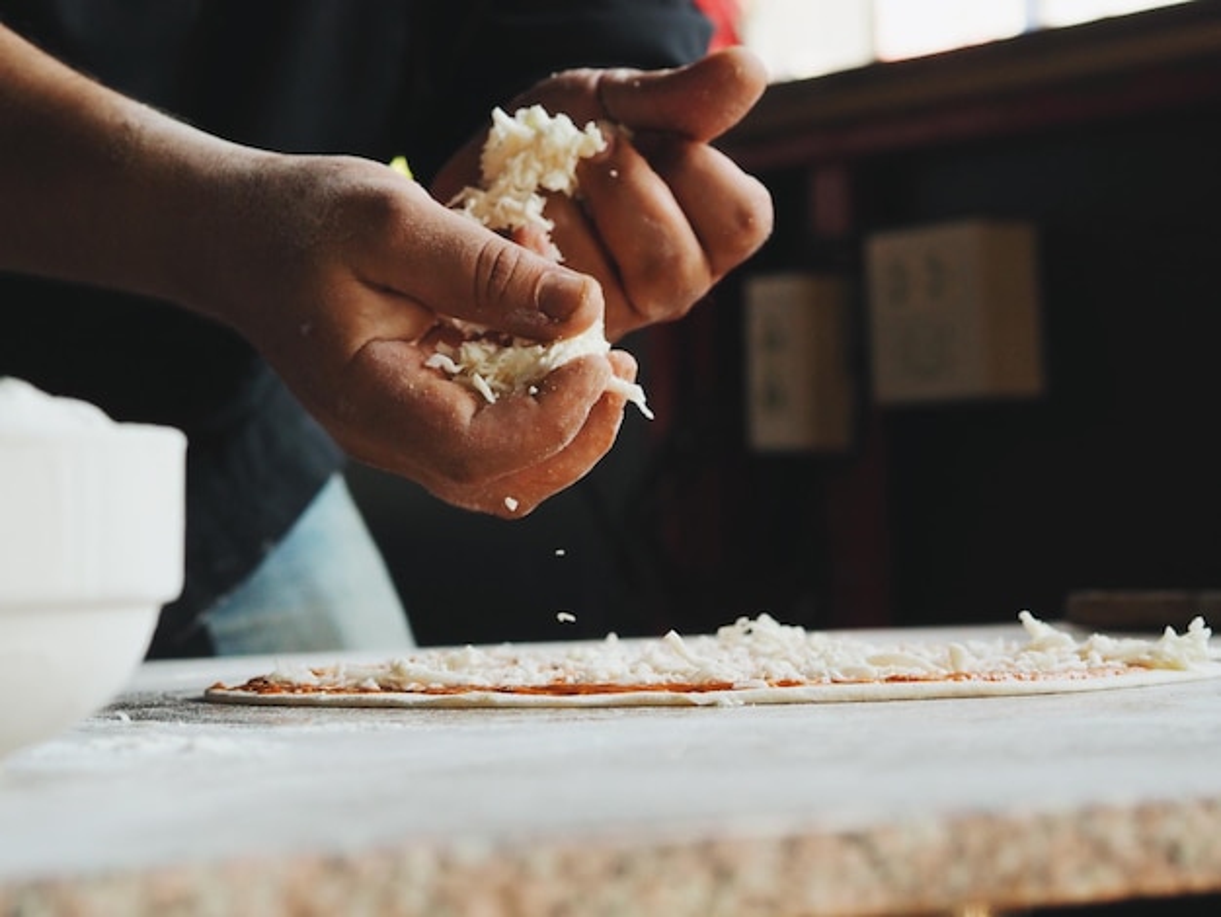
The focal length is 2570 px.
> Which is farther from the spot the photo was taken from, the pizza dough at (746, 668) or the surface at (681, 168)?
surface at (681, 168)
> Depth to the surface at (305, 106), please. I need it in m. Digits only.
1.146
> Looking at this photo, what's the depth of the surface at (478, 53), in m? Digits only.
1.164
